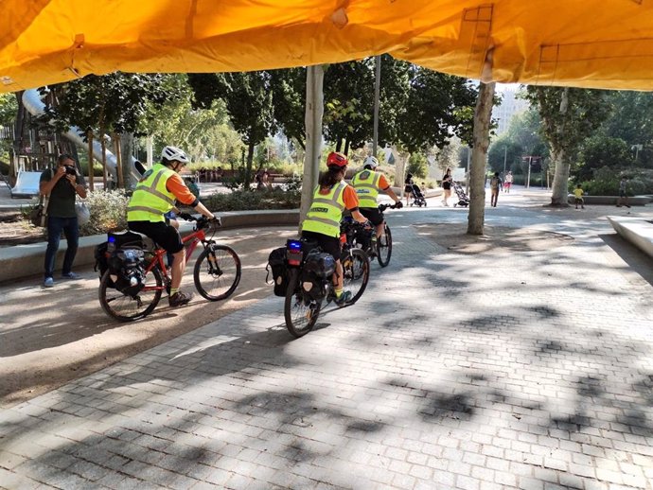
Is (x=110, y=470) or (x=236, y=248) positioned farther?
(x=236, y=248)

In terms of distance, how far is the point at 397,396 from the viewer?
3879 millimetres

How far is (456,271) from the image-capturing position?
8344mm

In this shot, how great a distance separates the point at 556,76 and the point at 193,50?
4.74 feet

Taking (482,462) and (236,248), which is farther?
(236,248)

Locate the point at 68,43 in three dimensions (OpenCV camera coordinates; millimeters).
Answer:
(-1156, -906, 2287)

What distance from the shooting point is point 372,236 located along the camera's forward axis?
7.90 metres

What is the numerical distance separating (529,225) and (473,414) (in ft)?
40.4

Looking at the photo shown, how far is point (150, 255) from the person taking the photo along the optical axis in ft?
18.6

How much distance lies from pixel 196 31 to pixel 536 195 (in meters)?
39.5

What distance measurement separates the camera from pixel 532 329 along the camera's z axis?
548 cm

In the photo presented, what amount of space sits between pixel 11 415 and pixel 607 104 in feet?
85.6

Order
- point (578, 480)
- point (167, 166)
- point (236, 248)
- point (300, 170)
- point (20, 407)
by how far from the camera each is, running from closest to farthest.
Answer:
point (578, 480)
point (20, 407)
point (167, 166)
point (236, 248)
point (300, 170)

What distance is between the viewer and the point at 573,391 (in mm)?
4008

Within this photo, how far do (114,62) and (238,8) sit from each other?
2.10ft

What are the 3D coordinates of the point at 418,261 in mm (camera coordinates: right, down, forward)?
(1663, 298, 9195)

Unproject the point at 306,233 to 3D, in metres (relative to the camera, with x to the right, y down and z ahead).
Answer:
(-0.22, -0.13, 5.48)

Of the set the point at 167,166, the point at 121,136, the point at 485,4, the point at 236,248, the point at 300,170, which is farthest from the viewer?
the point at 300,170

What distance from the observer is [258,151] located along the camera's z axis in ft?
136

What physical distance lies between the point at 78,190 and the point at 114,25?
5.47 m

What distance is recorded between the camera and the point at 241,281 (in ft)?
25.4

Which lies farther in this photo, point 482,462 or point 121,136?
point 121,136

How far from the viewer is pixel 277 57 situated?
208 cm
